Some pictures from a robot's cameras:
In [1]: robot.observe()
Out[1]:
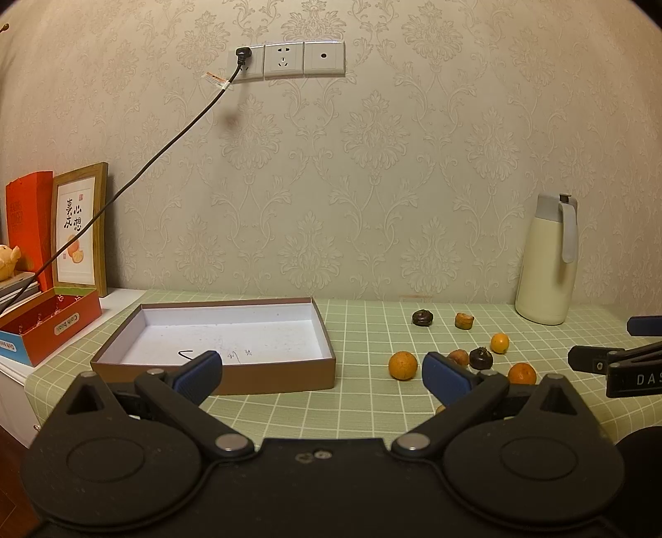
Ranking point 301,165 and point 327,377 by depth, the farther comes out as point 301,165.
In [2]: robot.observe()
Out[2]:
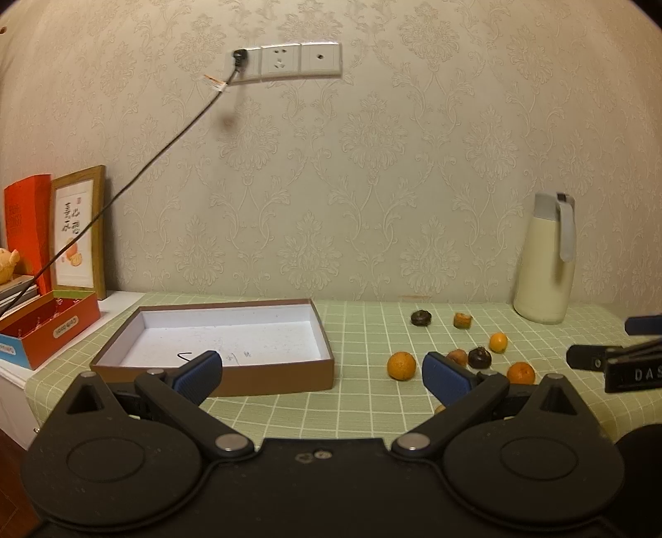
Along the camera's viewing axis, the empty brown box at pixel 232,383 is 14 inches out.
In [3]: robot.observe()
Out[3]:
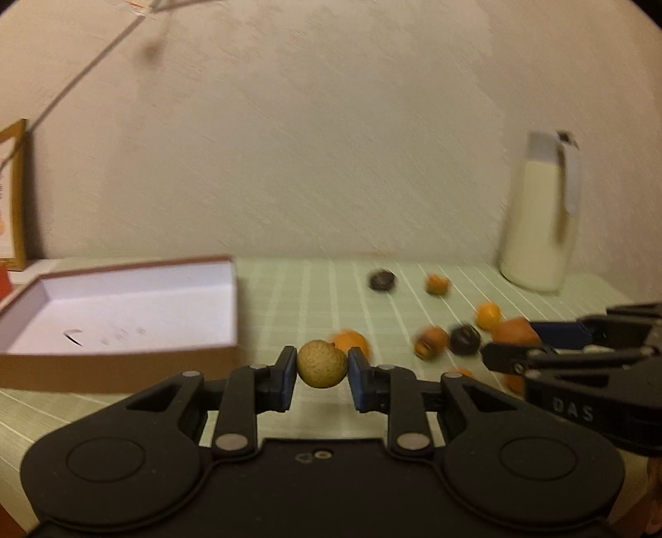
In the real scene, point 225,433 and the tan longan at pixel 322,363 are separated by 3 inches, point to point.
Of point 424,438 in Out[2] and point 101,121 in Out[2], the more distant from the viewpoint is point 101,121 in Out[2].
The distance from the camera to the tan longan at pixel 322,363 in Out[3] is 5 inches.
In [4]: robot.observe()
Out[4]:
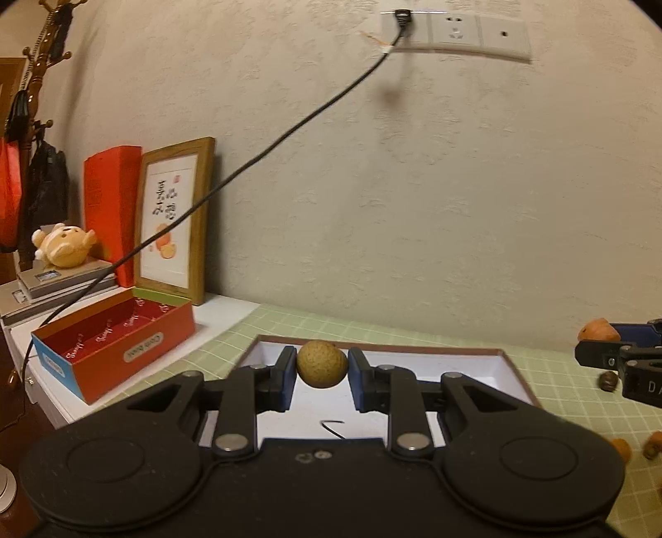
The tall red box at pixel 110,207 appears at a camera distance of 25 inches.
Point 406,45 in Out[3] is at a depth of 16 inches.
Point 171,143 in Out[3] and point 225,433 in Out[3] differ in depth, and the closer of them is point 225,433 in Out[3].
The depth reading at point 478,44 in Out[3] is 15 inches.
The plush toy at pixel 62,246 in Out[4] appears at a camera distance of 23 inches.
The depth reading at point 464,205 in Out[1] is 24 inches.
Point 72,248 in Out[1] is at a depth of 25 inches.
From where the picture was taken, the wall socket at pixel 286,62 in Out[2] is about 21 inches away.
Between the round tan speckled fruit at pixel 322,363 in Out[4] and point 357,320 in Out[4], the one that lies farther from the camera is point 357,320 in Out[4].
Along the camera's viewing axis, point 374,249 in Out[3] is 22 inches out.
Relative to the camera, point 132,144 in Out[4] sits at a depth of 28 inches.
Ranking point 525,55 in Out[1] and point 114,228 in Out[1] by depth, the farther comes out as point 114,228 in Out[1].
